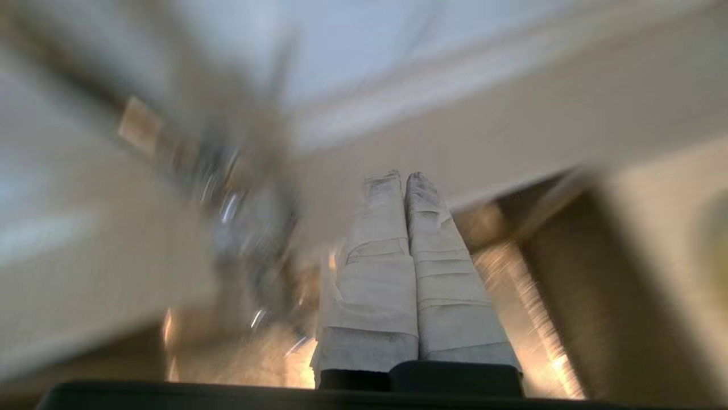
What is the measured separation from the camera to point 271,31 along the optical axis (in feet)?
0.760

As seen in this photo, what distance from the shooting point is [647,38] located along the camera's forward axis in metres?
0.306

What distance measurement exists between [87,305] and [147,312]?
0.054 meters

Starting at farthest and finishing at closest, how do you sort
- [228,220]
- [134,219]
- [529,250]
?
[529,250] > [134,219] > [228,220]

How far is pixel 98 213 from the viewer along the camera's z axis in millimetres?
305

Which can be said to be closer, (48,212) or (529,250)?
(48,212)

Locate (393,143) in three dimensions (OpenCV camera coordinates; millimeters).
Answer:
(23, -53, 303)

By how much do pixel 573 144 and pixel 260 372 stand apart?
452 mm

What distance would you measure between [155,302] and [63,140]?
0.450 ft

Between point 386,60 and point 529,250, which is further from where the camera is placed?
point 529,250

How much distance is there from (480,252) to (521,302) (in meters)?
0.080

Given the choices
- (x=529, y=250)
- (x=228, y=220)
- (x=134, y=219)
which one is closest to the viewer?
(x=228, y=220)

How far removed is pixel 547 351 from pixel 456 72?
35.8 centimetres

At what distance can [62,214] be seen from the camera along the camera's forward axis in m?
0.298

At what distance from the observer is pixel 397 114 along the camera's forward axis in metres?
0.304

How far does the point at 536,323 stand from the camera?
45.8 centimetres

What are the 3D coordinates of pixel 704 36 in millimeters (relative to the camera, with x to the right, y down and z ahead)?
(280, -141, 300)

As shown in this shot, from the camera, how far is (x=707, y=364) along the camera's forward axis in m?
0.249

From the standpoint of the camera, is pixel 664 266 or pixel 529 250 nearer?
pixel 664 266

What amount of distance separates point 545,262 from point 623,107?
20.7 cm

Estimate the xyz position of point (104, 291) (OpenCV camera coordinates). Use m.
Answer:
(-0.217, 0.070, 0.301)

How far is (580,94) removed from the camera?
0.297m

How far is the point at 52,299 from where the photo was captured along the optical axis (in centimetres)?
30.3
